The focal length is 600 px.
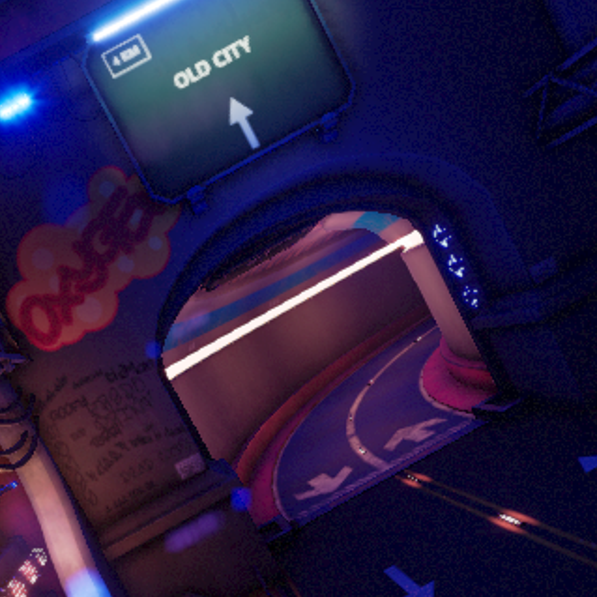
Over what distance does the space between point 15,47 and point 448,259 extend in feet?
62.0

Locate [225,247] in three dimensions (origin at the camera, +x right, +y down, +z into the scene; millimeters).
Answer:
(-2960, -1821, 23778)

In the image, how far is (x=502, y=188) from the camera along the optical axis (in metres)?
23.7

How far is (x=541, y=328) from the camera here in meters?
23.4

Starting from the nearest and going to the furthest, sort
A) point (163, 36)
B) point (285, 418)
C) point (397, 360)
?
point (163, 36), point (285, 418), point (397, 360)

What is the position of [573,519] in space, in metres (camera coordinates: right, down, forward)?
(7.01, 5.84, 16.25)

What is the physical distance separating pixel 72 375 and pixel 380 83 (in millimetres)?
14550

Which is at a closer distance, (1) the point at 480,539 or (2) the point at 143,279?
(1) the point at 480,539

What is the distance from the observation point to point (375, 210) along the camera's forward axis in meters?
27.8

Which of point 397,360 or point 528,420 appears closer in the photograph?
point 528,420

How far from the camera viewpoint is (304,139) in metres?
22.3

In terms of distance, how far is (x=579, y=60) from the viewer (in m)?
22.8

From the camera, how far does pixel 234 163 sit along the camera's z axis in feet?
68.7

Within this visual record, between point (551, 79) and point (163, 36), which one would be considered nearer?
point (163, 36)

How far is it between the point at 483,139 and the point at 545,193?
9.58 ft

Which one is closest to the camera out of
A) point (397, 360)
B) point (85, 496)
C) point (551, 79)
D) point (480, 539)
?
point (480, 539)

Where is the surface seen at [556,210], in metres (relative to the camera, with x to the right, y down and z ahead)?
(8.76, -2.75, 24.06)

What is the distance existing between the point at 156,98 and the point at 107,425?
10921mm

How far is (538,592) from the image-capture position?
45.2 feet

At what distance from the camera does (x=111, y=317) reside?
20.0m

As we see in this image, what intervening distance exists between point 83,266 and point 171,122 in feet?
18.0

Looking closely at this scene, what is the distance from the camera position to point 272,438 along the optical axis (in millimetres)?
43602

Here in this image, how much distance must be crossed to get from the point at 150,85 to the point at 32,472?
43.0 feet
